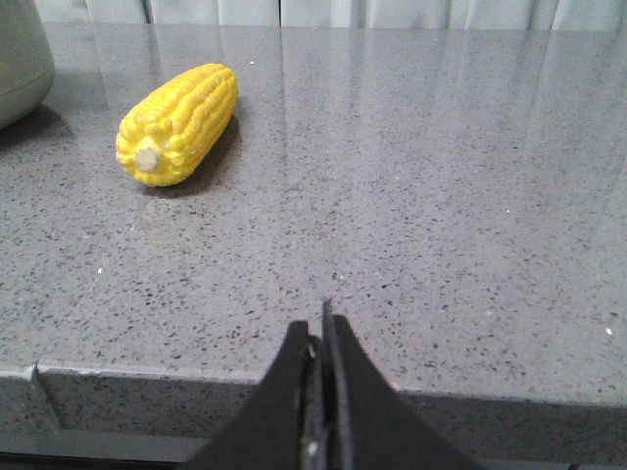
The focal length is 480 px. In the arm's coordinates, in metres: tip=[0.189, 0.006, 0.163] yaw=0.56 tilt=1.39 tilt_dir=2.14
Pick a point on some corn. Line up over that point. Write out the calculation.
Corn: at (178, 123)
Spot straight below the gripper: below the picture
Error right in the picture: about -0.078 m
Error up in the picture: about 0.180 m
Picture right, in the arm's axes = (cos(yaw), sin(yaw)) = (cos(0.56), sin(0.56)) = (0.847, 0.531)
Picture up, in the arm's axes = (-sin(yaw), cos(yaw)) = (-0.531, 0.847)
Move = error right * picture right + error up * picture up = -0.078 * (0.847, 0.531) + 0.180 * (-0.531, 0.847) = (-0.162, 0.111) m
New position = tip + move = (0.189, 0.006) + (-0.162, 0.111) = (0.027, 0.117) m
Distance to move = sqrt((-0.162)^2 + 0.111^2) = 0.196 m
Already lined up (within 0.02 m)? 0.196 >= 0.02, so no
